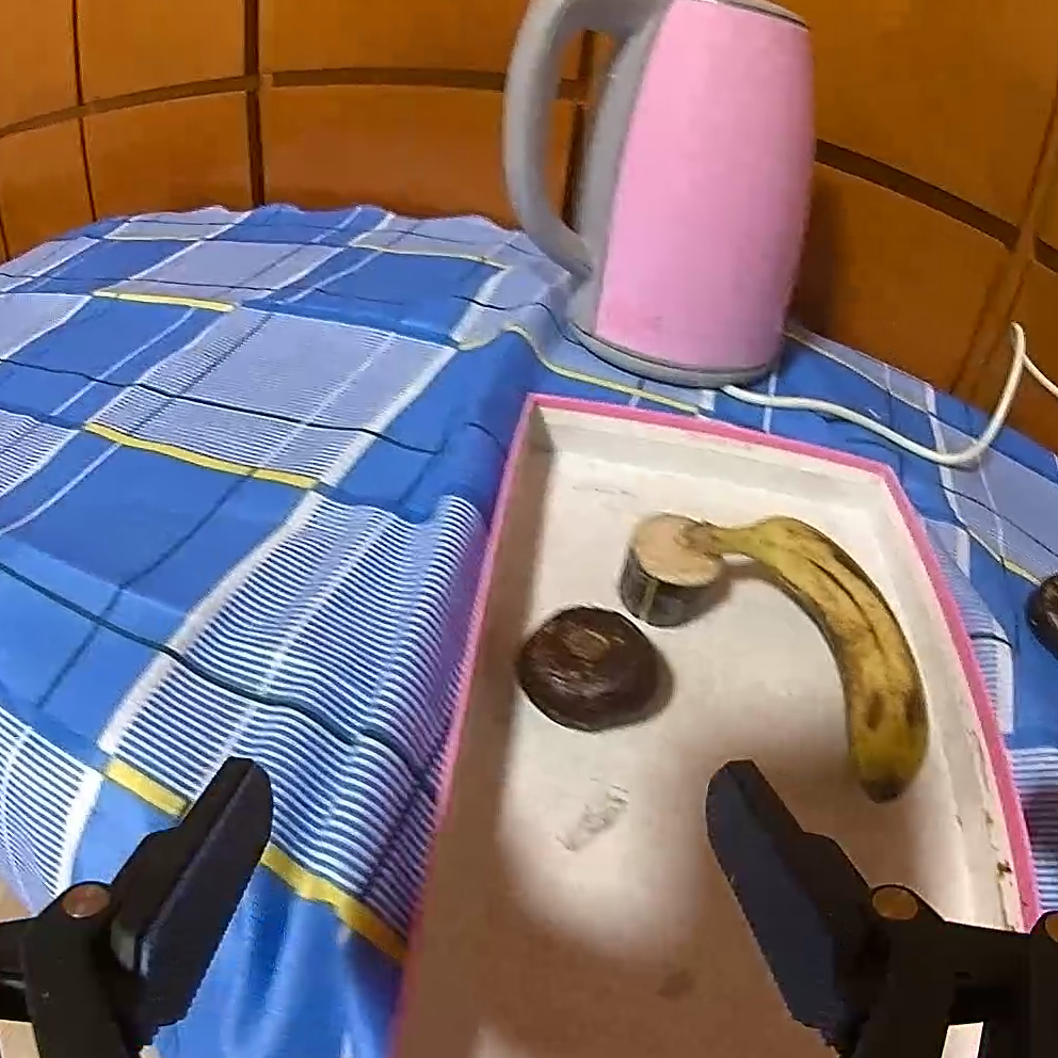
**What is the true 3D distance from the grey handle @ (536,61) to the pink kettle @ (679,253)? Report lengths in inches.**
About 5.1 inches.

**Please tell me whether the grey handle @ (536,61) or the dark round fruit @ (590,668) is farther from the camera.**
The more distant is the grey handle.

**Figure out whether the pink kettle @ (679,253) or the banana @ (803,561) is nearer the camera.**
The banana is nearer.

